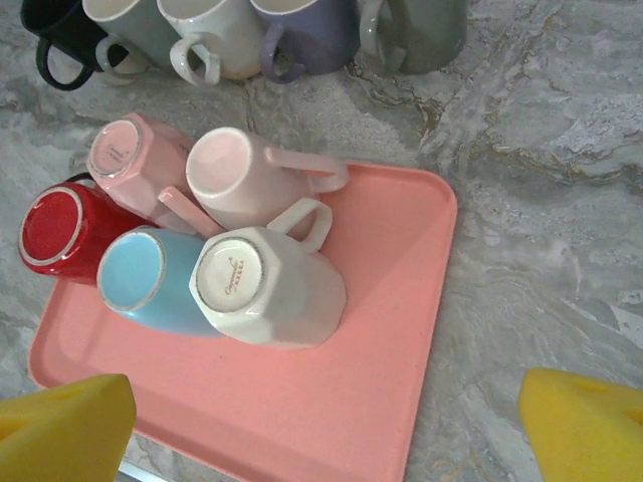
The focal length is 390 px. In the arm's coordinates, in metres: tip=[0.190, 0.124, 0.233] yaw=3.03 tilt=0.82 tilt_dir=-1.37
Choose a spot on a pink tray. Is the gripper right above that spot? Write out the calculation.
Pink tray: pixel (325, 414)
Going straight down, the gripper lands at: (417, 377)
Error right in the image: about -0.073 m
Error up in the image: about -0.026 m
Image right, in the arm's axes = (cos(yaw), sin(yaw)) = (cos(3.03), sin(3.03)) = (-0.994, 0.111)
Image up, in the arm's axes = (-sin(yaw), cos(yaw)) = (-0.111, -0.994)
Move = error right * image right + error up * image up = -0.073 * (-0.994, 0.111) + (-0.026) * (-0.111, -0.994) = (0.075, 0.018) m
New position = tip + move = (0.190, 0.124) + (0.075, 0.018) = (0.265, 0.142) m
Length of the move = sqrt(0.075^2 + 0.018^2) = 0.077 m
Lined up (within 0.02 m)? 0.077 >= 0.02, so no
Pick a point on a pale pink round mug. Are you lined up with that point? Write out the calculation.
Pale pink round mug: pixel (244, 180)
Going straight down, the gripper lands at: (417, 377)
Error right in the image: about -0.091 m
Error up in the image: about 0.126 m
Image right, in the arm's axes = (cos(yaw), sin(yaw)) = (cos(3.03), sin(3.03)) = (-0.994, 0.111)
Image up, in the arm's axes = (-sin(yaw), cos(yaw)) = (-0.111, -0.994)
Move = error right * image right + error up * image up = -0.091 * (-0.994, 0.111) + 0.126 * (-0.111, -0.994) = (0.076, -0.135) m
New position = tip + move = (0.190, 0.124) + (0.076, -0.135) = (0.266, -0.011) m
Length of the move = sqrt(0.076^2 + (-0.135)^2) = 0.155 m
Lined up (within 0.02 m)? 0.155 >= 0.02, so no
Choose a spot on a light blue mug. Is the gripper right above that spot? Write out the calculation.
Light blue mug: pixel (146, 266)
Going straight down, the gripper lands at: (417, 377)
Error right in the image: about -0.162 m
Error up in the image: about 0.073 m
Image right, in the arm's axes = (cos(yaw), sin(yaw)) = (cos(3.03), sin(3.03)) = (-0.994, 0.111)
Image up, in the arm's axes = (-sin(yaw), cos(yaw)) = (-0.111, -0.994)
Move = error right * image right + error up * image up = -0.162 * (-0.994, 0.111) + 0.073 * (-0.111, -0.994) = (0.153, -0.091) m
New position = tip + move = (0.190, 0.124) + (0.153, -0.091) = (0.343, 0.033) m
Length of the move = sqrt(0.153^2 + (-0.091)^2) = 0.178 m
Lined up (within 0.02 m)? 0.178 >= 0.02, so no
